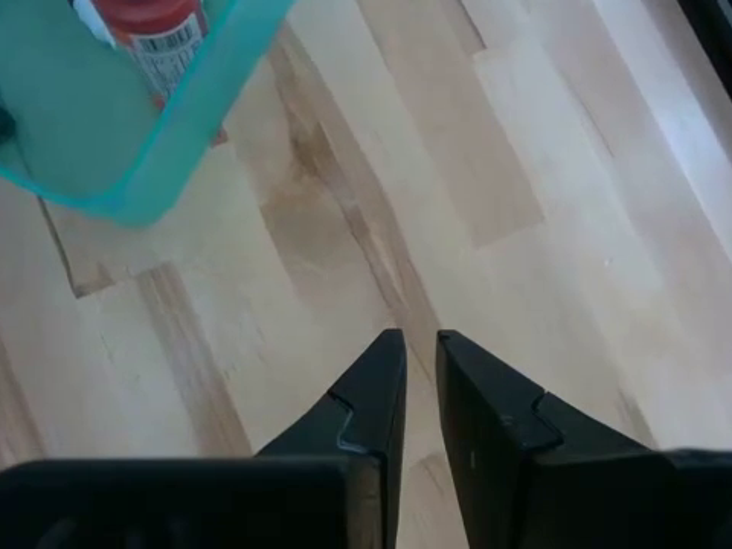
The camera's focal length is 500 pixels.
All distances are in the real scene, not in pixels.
Measured point to point, the spot at pixel (x=215, y=430) and the spot at pixel (x=401, y=183) are fourteen centimetres apart.
The segment joining the spot at pixel (x=510, y=104) and the spot at pixel (x=374, y=157) has a length of eight centimetres.
The distance between the lens and the spot at pixel (x=670, y=166) is twenty-seven centimetres.
The segment joining the spot at pixel (x=572, y=49) and the spot at pixel (x=674, y=247) has a length of twelve centimetres.
The spot at pixel (x=510, y=104) lies at roughly twenty-six centimetres from the camera.
The spot at pixel (x=374, y=157) appears at a camera distance of twenty-five centimetres.
The spot at pixel (x=572, y=49) and the spot at pixel (x=215, y=430) differ in depth, and the closer of them is the spot at pixel (x=215, y=430).
